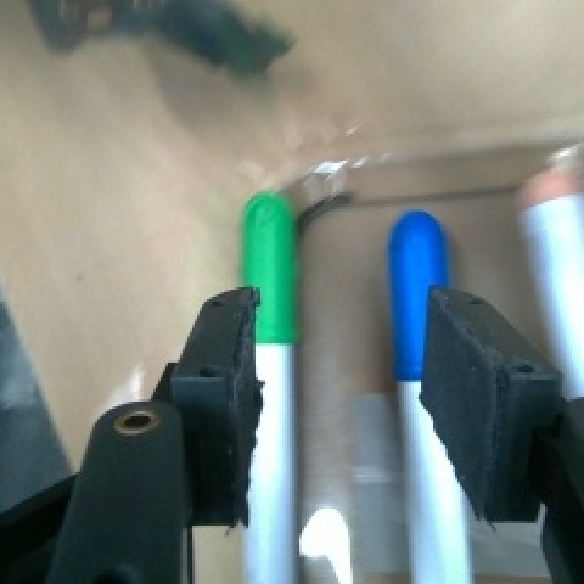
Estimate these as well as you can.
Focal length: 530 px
> To reach the blue-capped marker seen at 439,504 starting at the green-capped marker seen at 268,222, which would be the wrong way to move in the image, left or right?
left
> Cutting a strip off one side of this photo to lose the blue-capped marker seen at 439,504 but keep the green-capped marker seen at 268,222, which side should I cut, right or left?
right
